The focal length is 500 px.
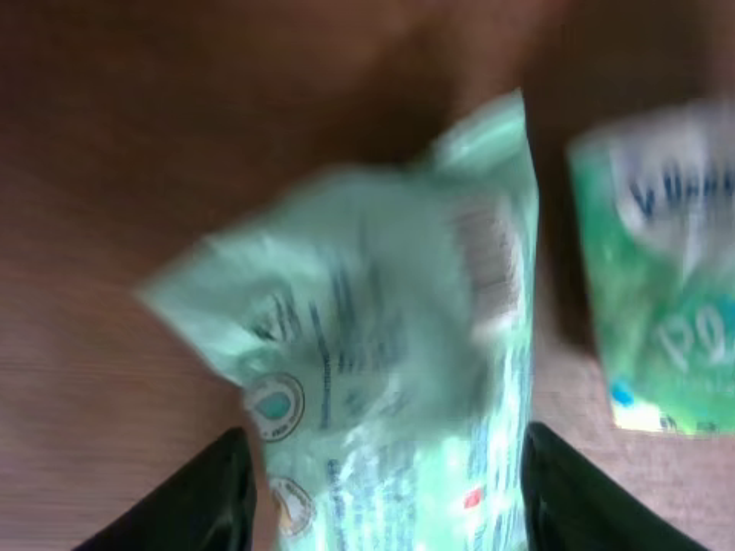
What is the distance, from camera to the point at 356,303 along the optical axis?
3.72 inches

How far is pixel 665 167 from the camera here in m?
0.09

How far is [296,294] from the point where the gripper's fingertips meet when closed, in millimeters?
35

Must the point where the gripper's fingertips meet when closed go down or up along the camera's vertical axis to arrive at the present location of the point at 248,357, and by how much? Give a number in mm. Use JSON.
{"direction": "up", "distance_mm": 18}

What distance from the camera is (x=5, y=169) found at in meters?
0.12

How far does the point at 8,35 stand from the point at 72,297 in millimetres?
63

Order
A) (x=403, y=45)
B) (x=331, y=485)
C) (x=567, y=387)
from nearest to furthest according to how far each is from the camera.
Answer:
(x=331, y=485)
(x=403, y=45)
(x=567, y=387)

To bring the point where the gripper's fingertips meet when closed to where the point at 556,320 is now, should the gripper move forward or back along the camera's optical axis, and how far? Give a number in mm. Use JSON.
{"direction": "forward", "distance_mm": 43}

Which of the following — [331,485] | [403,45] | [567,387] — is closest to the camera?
[331,485]

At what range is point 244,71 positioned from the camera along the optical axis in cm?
11.7

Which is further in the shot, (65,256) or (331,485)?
(65,256)

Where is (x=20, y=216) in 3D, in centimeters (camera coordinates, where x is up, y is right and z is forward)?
(1.5, -8.6, 12.6)

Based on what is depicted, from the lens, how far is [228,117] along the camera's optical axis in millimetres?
120

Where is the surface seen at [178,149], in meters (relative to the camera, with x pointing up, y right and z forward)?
(0.031, -0.046, 0.122)

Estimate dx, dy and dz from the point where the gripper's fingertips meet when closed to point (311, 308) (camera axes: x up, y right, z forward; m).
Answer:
(0.028, -0.014, 0.000)

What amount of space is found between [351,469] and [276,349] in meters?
0.03

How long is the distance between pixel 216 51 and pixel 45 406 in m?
0.11

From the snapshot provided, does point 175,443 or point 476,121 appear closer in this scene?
point 476,121

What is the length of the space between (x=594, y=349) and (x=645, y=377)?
32mm

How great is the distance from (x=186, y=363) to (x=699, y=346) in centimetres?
12.6

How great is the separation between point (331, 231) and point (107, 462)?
10.8 centimetres

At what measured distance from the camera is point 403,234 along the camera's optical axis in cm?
9.4

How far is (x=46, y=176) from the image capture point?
0.12 m

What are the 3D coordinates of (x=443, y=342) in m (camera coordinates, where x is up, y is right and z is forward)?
(-0.013, 0.014, 0.093)

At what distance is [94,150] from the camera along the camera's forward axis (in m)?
0.12

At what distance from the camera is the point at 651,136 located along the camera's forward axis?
0.10m
